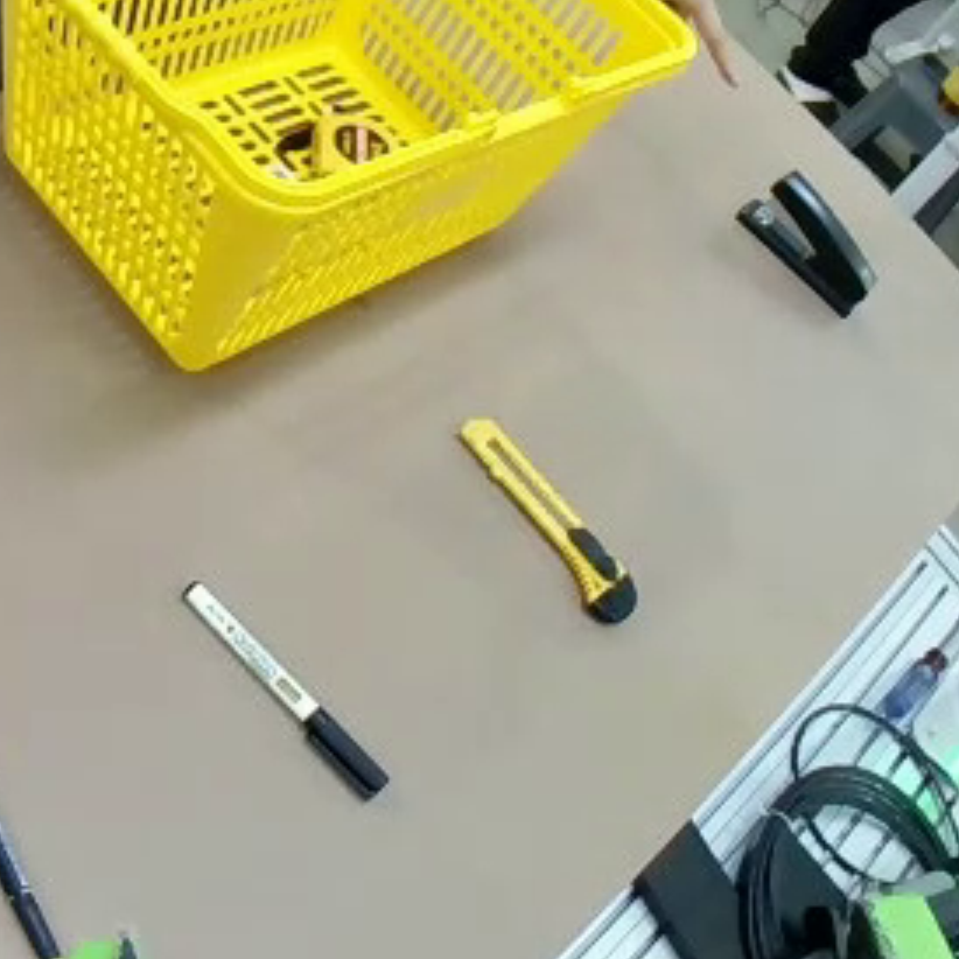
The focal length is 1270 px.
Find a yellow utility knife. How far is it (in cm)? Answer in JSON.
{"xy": [610, 596], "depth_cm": 71.3}
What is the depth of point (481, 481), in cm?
73.2
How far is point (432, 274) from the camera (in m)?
0.80
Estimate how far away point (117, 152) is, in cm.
59.1
